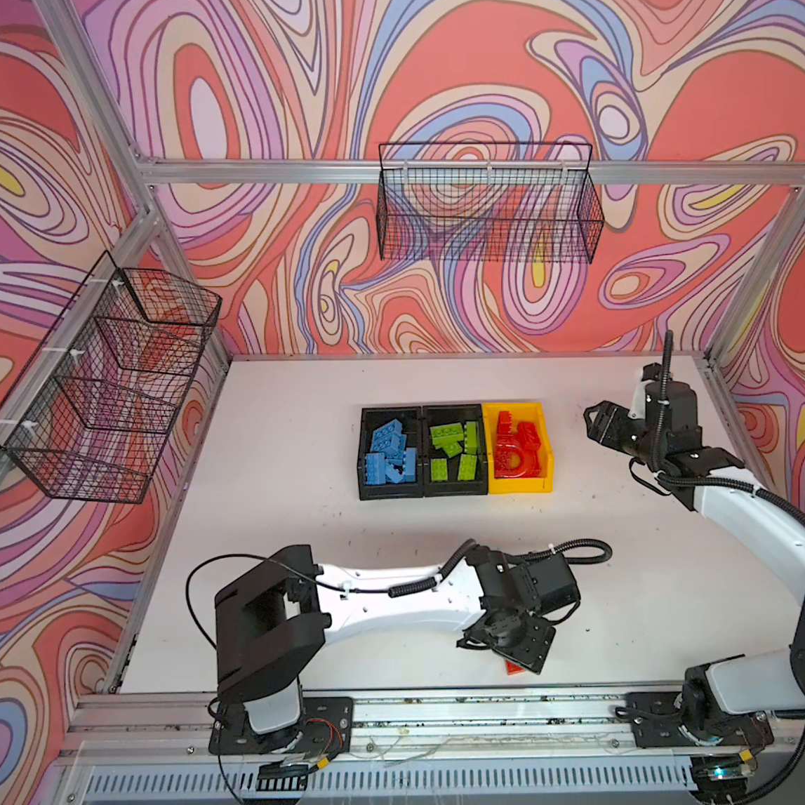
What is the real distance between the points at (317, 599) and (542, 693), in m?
0.50
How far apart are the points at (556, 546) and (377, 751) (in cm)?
40.5
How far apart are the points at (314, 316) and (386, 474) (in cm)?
44.2
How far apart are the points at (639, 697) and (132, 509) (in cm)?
89.8
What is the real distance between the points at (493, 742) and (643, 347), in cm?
94.0
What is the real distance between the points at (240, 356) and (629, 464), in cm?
95.1
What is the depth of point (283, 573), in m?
0.44
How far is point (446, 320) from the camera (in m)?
1.22
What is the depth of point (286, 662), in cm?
43.0
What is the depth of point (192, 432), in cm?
114.4
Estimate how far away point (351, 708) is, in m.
0.75
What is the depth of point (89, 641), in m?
0.80
